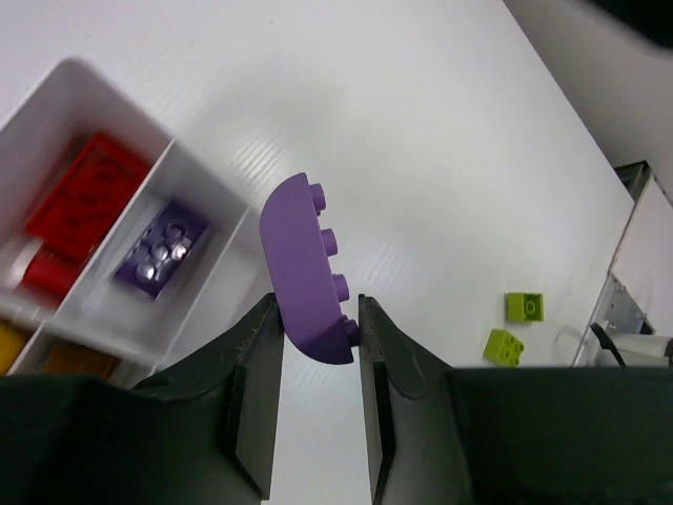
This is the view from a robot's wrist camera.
1. What's farther from the viewpoint: pixel (498, 229) or pixel (284, 227)?
pixel (498, 229)
2. How far back from the lens is pixel (329, 483)? [meters]
0.33
3. Which sits further from the lens, pixel (591, 81) or pixel (419, 106)?
pixel (591, 81)
4. What's the z-distance of pixel (381, 225) from the camera? [meters]
0.38
5. Pixel (26, 164) is how far from the camera? [meters]
0.18
6. So how far is pixel (284, 227) from pixel (381, 225)? [meters]
0.27
